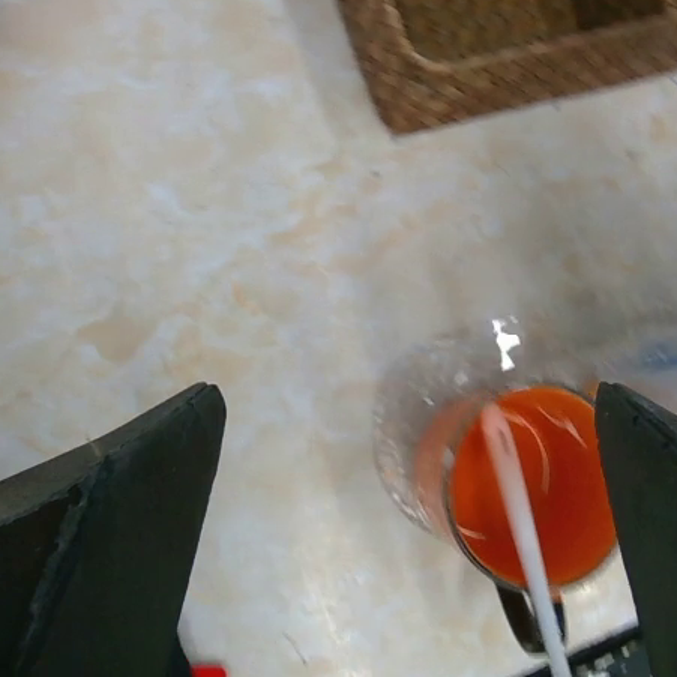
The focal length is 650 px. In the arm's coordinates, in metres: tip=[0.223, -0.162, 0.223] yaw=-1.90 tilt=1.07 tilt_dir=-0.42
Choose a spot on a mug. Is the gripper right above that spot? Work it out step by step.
Mug: pixel (548, 413)
Where the gripper would land: (340, 427)
Offset right in the picture ≈ 0.092 m
Offset up in the picture ≈ 0.006 m
Picture right, in the arm's axes = (cos(yaw), sin(yaw)) = (cos(-1.90), sin(-1.90)) = (-0.323, -0.946)
Picture up, in the arm's axes = (-sin(yaw), cos(yaw)) = (0.946, -0.323)
Move = offset right × picture right + offset up × picture up = 0.092 × (-0.323, -0.946) + 0.006 × (0.946, -0.323) = (-0.024, -0.089) m
New position = tip + move = (0.223, -0.162) + (-0.024, -0.089) = (0.199, -0.251) m
Distance to move = √((-0.024)² + (-0.089)²) = 0.092 m
Lined up (within 0.02 m)? 0.092 ≥ 0.02, so no
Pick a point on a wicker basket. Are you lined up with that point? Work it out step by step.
Wicker basket: pixel (487, 35)
Where the gripper would land: (340, 427)
Offset right in the picture ≈ 0.085 m
Offset up in the picture ≈ 0.244 m
Picture right, in the arm's axes = (cos(yaw), sin(yaw)) = (cos(-1.90), sin(-1.90)) = (-0.323, -0.946)
Picture up, in the arm's axes = (-sin(yaw), cos(yaw)) = (0.946, -0.323)
Move = offset right × picture right + offset up × picture up = 0.085 × (-0.323, -0.946) + 0.244 × (0.946, -0.323) = (0.203, -0.159) m
New position = tip + move = (0.223, -0.162) + (0.203, -0.159) = (0.426, -0.321) m
Distance to move = √(0.203² + (-0.159)²) = 0.258 m
Lined up (within 0.02 m)? 0.258 ≥ 0.02, so no
